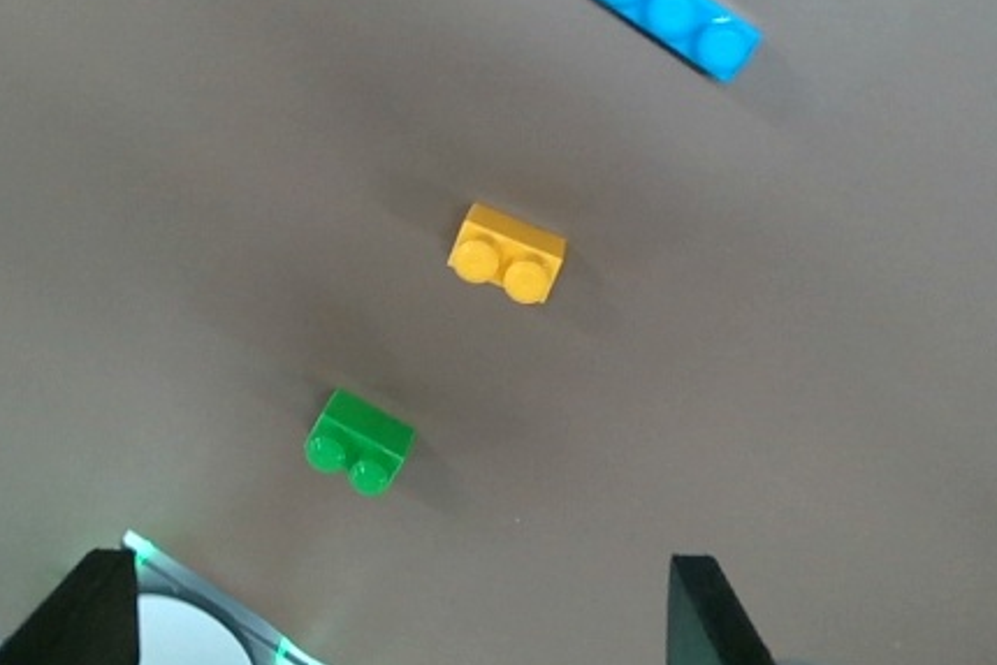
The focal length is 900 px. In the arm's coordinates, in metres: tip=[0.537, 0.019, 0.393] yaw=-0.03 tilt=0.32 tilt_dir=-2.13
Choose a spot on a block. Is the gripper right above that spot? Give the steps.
Block: pixel (696, 26)
Where the gripper would land: (557, 98)
Gap right in the picture ≈ 0.075 m
Gap up in the picture ≈ 0.048 m
Picture right, in the arm's axes = (cos(yaw), sin(yaw)) = (cos(-0.03), sin(-0.03)) = (1.000, -0.030)
Picture up, in the arm's axes = (-sin(yaw), cos(yaw)) = (0.030, 1.000)
Move = gap right × picture right + gap up × picture up = 0.075 × (1.000, -0.030) + 0.048 × (0.030, 1.000) = (0.076, 0.046) m
Goal = tip + move = (0.537, 0.019) + (0.076, 0.046) = (0.613, 0.065) m
Distance to move = √(0.076² + 0.046²) = 0.089 m
Lined up (within 0.02 m)? 0.089 ≥ 0.02, so no
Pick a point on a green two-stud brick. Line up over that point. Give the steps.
Green two-stud brick: pixel (355, 441)
Where the gripper would land: (557, 98)
Gap right in the picture ≈ -0.123 m
Gap up in the picture ≈ -0.217 m
Picture right, in the arm's axes = (cos(yaw), sin(yaw)) = (cos(-0.03), sin(-0.03)) = (1.000, -0.030)
Picture up, in the arm's axes = (-sin(yaw), cos(yaw)) = (0.030, 1.000)
Move = gap right × picture right + gap up × picture up = -0.123 × (1.000, -0.030) + (-0.217) × (0.030, 1.000) = (-0.130, -0.213) m
Goal = tip + move = (0.537, 0.019) + (-0.130, -0.213) = (0.407, -0.194) m
Distance to move = √((-0.130)² + (-0.213)²) = 0.250 m
Lined up before moving (within 0.02 m)? 0.250 ≥ 0.02, so no
